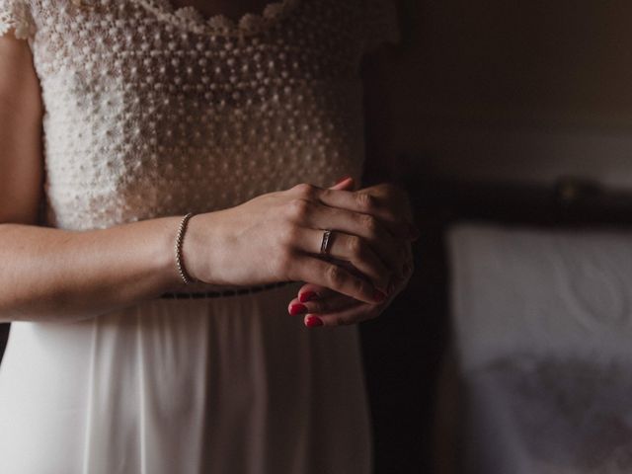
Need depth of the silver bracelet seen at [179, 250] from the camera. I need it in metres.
0.731
